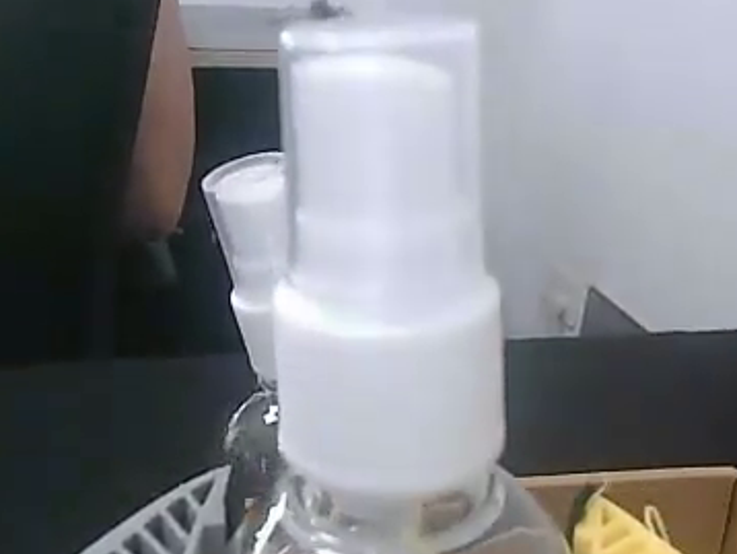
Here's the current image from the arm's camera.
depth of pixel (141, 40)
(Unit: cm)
That's 55.7 cm.
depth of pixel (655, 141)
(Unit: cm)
That's 124.9 cm.
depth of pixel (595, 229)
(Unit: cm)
That's 140.4 cm.
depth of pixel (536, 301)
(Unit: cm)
That's 161.3 cm.
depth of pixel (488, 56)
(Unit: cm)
That's 170.5 cm.
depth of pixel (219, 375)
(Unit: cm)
That's 41.5 cm.
